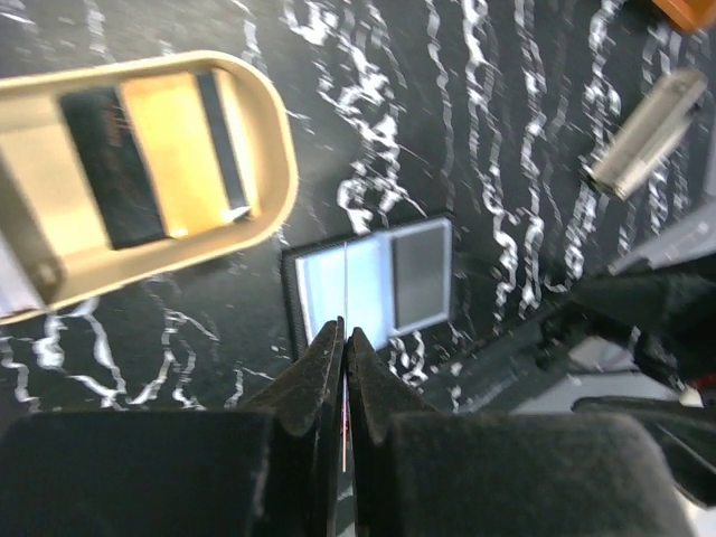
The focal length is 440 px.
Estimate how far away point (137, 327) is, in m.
0.279
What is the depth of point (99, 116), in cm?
22.2
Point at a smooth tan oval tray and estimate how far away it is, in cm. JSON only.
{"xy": [50, 220], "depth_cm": 23.2}
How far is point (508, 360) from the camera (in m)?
0.496
